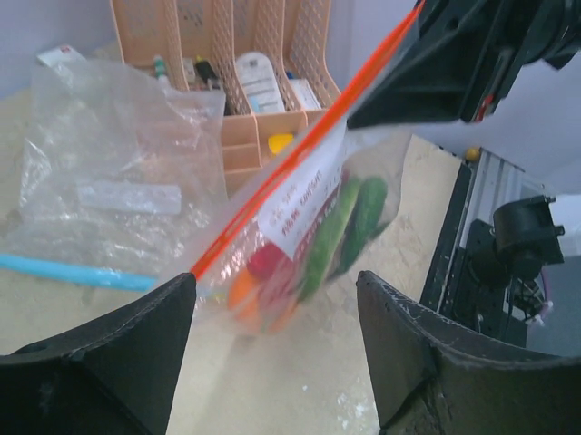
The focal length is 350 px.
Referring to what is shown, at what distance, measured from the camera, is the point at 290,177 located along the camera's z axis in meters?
0.213

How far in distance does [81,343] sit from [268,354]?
1.210ft

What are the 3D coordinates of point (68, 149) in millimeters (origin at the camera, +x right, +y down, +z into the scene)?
(-268, -84, 414)

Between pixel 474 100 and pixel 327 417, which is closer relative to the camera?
pixel 474 100

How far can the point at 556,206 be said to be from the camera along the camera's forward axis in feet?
1.393

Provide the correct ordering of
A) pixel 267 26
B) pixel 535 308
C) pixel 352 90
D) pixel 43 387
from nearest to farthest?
pixel 43 387 < pixel 352 90 < pixel 535 308 < pixel 267 26

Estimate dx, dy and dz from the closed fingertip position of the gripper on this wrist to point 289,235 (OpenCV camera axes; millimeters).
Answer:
(4, -15, 81)

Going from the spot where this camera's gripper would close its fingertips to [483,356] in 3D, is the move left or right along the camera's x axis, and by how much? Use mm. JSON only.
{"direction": "right", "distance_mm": 42}

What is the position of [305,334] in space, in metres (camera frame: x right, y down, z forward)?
(0.013, 0.144, 0.443)

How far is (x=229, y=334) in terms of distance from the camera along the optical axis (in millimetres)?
423

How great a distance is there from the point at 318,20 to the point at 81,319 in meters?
0.576

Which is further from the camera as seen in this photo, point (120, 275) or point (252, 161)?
point (252, 161)

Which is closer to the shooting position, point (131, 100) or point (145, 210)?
point (131, 100)

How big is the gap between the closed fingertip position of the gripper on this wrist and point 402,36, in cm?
16.3

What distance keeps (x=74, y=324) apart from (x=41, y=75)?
0.277 metres

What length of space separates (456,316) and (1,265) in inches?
22.38

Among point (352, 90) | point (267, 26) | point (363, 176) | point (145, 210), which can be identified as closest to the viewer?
point (352, 90)

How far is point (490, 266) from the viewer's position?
0.502 meters

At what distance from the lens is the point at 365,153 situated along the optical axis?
10.35 inches

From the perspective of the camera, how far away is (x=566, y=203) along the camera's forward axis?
420mm

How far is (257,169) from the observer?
0.518 meters

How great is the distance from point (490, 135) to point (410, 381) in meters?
0.736

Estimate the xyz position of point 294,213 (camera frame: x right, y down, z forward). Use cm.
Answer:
(0.0, -0.5, 22.4)

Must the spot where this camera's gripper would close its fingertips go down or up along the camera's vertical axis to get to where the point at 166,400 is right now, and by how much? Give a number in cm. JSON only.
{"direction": "down", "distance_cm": 3.4}

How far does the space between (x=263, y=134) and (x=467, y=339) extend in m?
0.500

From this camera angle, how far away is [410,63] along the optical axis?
214 mm

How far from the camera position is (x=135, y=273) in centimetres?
41.4
